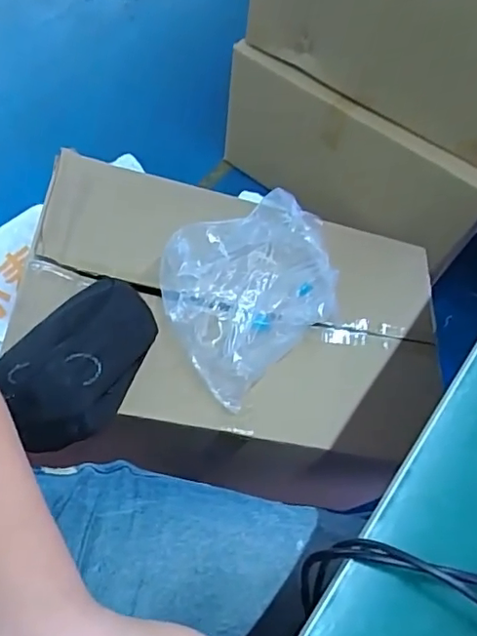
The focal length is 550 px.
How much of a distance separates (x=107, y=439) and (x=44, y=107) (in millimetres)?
1289

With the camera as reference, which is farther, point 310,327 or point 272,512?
point 310,327

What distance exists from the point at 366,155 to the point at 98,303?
1007 mm

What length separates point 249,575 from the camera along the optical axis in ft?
1.461

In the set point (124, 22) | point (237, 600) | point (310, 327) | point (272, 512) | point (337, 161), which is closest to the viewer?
point (237, 600)

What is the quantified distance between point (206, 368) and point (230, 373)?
0.033 m

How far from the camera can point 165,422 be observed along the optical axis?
2.292ft

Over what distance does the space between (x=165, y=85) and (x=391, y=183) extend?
76.1cm

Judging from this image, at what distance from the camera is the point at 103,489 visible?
0.514 metres

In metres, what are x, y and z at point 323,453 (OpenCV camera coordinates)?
(0.115, 0.185, 0.753)

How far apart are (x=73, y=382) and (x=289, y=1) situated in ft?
4.426

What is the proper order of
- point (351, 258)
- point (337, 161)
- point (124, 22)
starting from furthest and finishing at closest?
point (124, 22) > point (337, 161) > point (351, 258)

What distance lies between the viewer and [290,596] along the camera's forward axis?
0.441m

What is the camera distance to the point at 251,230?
0.789 m

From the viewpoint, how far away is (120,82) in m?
1.682

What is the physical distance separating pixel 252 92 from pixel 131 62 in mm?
435

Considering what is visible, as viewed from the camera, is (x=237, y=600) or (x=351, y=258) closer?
(x=237, y=600)

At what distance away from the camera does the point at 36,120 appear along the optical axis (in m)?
1.568

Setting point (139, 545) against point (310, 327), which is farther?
point (310, 327)

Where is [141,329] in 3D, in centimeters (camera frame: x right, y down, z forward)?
(-13.3, 1.6, 75.3)

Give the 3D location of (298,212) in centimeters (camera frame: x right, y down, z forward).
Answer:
(9.2, -16.3, 86.8)

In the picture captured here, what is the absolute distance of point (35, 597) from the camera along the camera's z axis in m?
0.253

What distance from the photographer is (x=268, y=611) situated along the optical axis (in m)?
0.434
